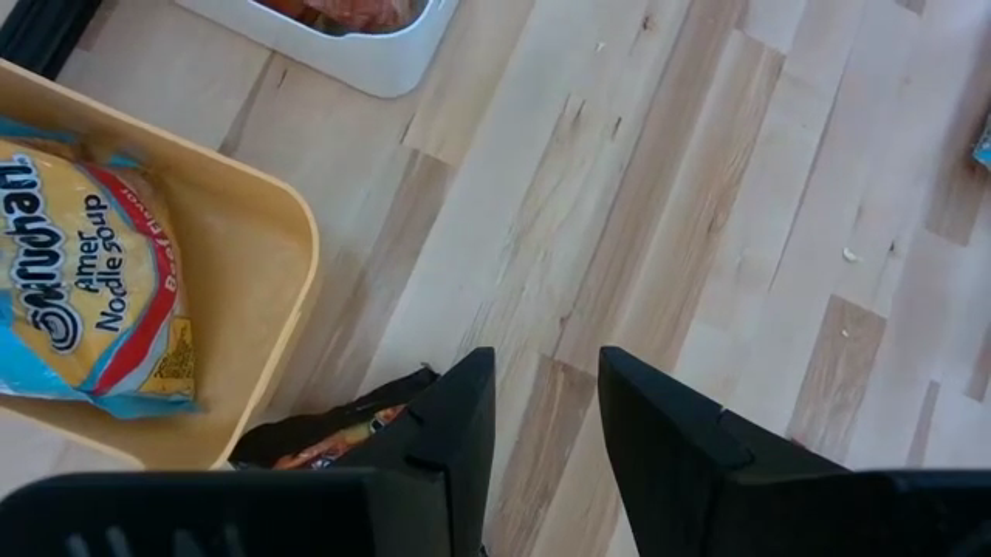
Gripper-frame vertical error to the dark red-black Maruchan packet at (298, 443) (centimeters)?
10.3 cm down
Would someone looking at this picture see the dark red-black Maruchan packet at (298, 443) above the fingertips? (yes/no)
no
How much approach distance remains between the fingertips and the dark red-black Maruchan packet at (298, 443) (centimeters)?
roughly 10.8 cm
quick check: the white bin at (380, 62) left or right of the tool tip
left
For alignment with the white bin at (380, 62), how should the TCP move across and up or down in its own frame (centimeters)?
7.4 cm left and 7.5 cm up
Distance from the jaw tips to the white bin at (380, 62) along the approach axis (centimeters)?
roughly 18.9 cm
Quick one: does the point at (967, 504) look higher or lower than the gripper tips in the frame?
lower
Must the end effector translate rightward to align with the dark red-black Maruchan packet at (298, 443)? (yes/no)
no
